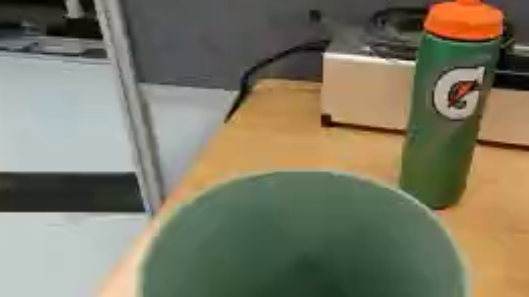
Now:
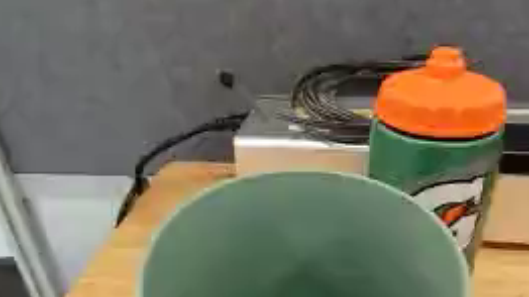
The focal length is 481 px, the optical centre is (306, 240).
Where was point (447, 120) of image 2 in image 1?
[464, 28]
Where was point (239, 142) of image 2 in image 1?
[328, 56]
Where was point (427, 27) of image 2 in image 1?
out of view
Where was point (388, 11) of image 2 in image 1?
out of view
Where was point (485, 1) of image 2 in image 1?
out of view
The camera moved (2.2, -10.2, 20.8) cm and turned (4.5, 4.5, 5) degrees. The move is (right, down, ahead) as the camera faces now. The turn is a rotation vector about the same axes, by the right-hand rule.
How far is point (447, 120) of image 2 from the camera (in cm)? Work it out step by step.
In image 1: (464, 28)
Lens distortion: small
Without the rotation = (464, 28) rotated by (-4.5, -4.5, -5) degrees = (403, 65)
Parallax in y = 65 - 120 = -55 px
Pixels from centre = 65 - 240 = -175 px
Depth = (focal length · move down - pixels from centre · move ahead) / parallax = (481 · (-10.2) - (-175) · 20.8) / (-55) = (-4906.2 - (-3640)) / (-55) = -1266.2 / (-55) = 23.0 cm
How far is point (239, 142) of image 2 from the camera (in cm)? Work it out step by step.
In image 1: (328, 56)
Lens distortion: small
Without the rotation = (328, 56) rotated by (-4.5, -4.5, -5) degrees = (276, 98)
Parallax in y = 98 - 142 = -44 px
Pixels from centre = 98 - 240 = -142 px
Depth = (focal length · move down - pixels from centre · move ahead) / parallax = (481 · (-10.2) - (-142) · 20.8) / (-44) = (-4906.2 - (-2953.6)) / (-44) = -1952.6 / (-44) = 44.4 cm
